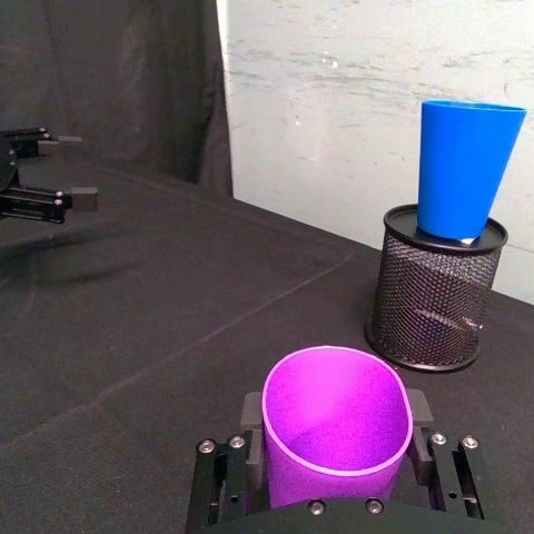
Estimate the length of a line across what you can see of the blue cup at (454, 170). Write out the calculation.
Actual size ≈ 5.0 cm
Edges: (419, 168), (503, 174)
Size in the image = sqrt((503 - 419)^2 + (174 - 168)^2) = 84 px
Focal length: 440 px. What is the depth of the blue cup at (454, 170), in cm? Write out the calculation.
Distance from the camera = focal length * actual size / size in the image = 440 * 5.0 / 84 = 26.2 cm
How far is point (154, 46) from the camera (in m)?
0.830
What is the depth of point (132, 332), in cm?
33.8
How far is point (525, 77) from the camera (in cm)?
58.6
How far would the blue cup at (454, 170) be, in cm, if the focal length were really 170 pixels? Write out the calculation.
Distance from the camera = focal length * actual size / size in the image = 170 * 5.0 / 84 = 10.1 cm
